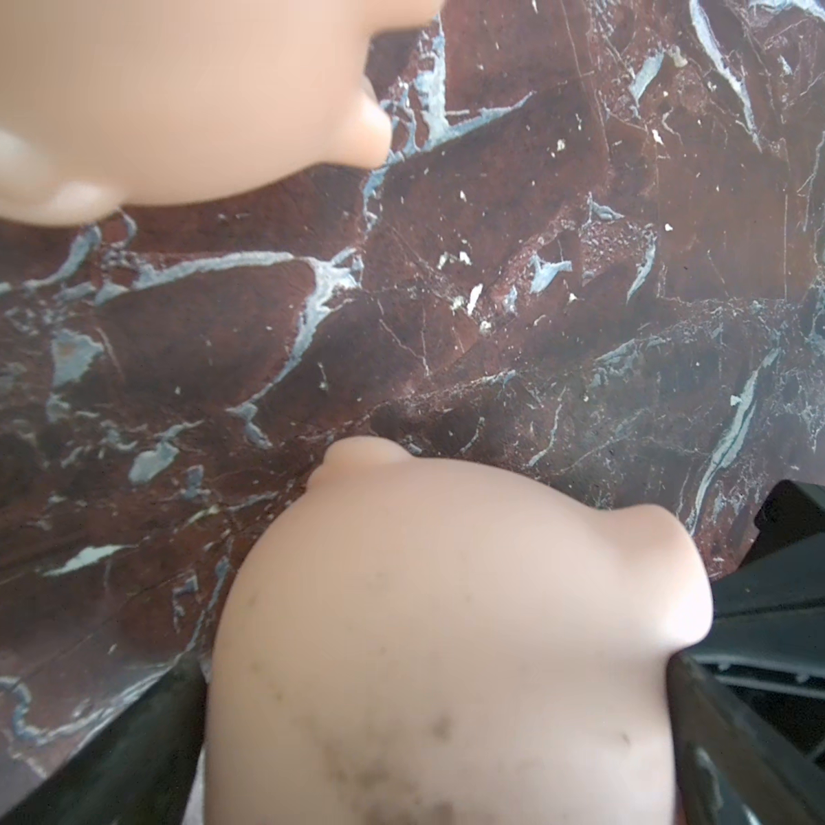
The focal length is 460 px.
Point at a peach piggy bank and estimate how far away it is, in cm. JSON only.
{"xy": [456, 623], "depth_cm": 7.5}
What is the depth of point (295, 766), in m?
0.070
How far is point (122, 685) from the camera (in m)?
0.126
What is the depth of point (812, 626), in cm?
10.8
